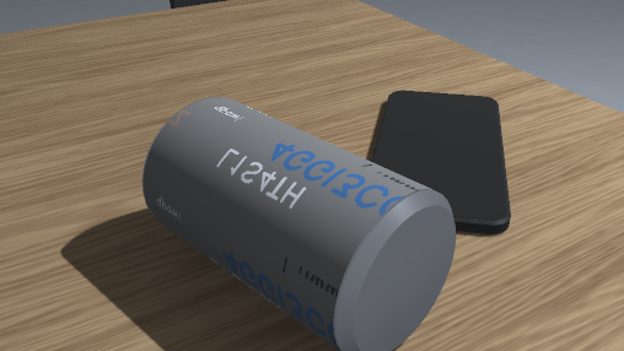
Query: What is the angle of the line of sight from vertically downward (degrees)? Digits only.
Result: 59
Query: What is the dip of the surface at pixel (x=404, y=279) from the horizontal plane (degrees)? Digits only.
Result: 90
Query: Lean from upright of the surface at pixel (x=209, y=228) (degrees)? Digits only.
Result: 8
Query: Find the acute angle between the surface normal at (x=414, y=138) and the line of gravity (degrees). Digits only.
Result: 0
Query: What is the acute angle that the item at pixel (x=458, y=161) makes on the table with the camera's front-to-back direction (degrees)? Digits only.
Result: 13
